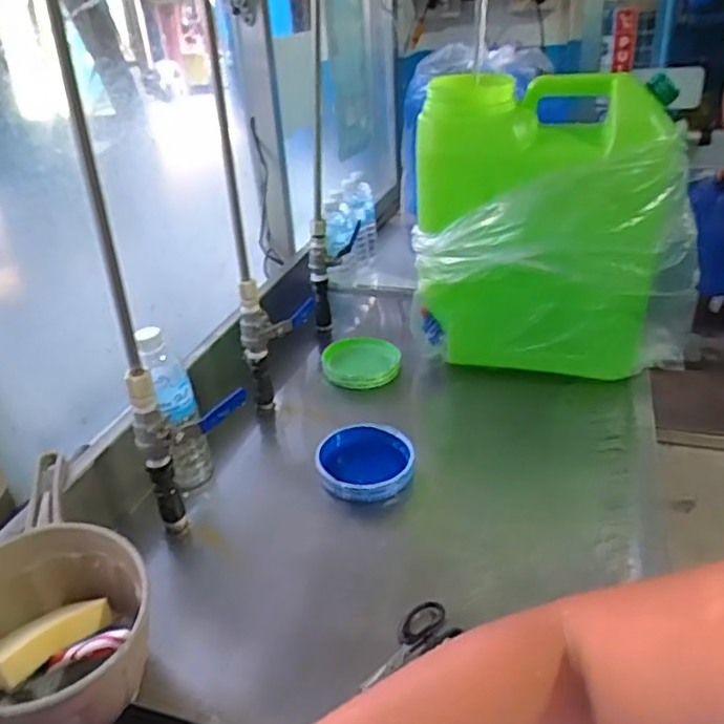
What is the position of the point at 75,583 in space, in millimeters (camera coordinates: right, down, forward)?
(-277, 214, 634)

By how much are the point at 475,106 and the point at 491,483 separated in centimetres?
47.4

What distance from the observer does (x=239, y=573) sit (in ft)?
2.350

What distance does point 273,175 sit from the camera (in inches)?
45.94

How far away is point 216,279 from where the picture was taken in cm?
105.8

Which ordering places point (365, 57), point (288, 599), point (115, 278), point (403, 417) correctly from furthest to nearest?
point (365, 57) > point (403, 417) > point (288, 599) > point (115, 278)

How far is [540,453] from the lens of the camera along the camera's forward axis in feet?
2.870

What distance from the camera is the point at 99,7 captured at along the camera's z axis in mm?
2272

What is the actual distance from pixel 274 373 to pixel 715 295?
6.122 feet

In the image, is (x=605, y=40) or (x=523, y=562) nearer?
(x=523, y=562)

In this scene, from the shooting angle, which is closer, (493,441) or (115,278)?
(115,278)

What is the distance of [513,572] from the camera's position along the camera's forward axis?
0.700 m

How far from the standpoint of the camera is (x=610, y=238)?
80.7 centimetres

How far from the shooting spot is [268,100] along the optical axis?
1.131 m

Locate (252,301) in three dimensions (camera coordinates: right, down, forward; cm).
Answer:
(-14.5, -8.0, 86.8)

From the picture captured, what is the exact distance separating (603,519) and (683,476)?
145.3 cm

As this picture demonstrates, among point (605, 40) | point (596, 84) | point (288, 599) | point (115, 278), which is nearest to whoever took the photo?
point (115, 278)

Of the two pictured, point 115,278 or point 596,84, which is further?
point 596,84

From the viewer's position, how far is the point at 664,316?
35.96 inches

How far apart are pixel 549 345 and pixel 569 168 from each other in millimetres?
260

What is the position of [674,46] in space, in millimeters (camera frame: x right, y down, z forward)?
(1072, -1083, 2254)

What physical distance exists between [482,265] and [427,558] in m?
0.388

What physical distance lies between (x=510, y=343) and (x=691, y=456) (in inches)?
55.89
